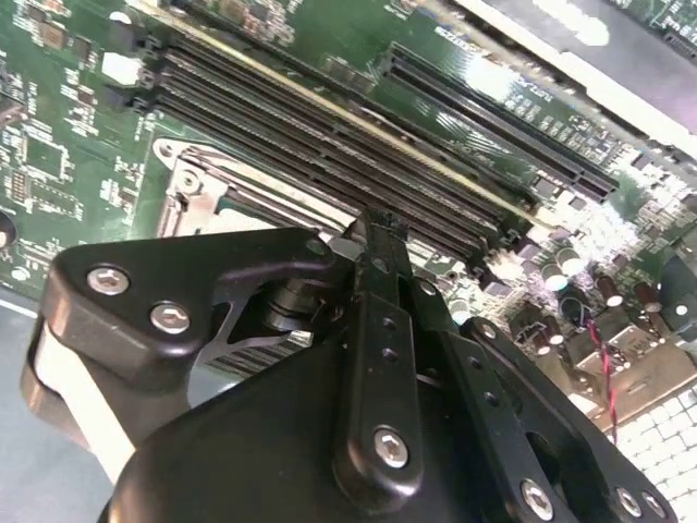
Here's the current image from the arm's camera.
pixel (653,356) depth ... 17.5 cm.
nearest to cam (pixel (52,130)|pixel (176,32)) ... Pixel (176,32).
nearer to lens (pixel (554,222) / pixel (680,63)) ... Pixel (680,63).
camera-to-pixel (503,173) distance ... 15.6 cm.
measured distance pixel (499,165) to pixel (653,356) ... 10.4 cm.
depth at pixel (499,165) ... 15.5 cm.
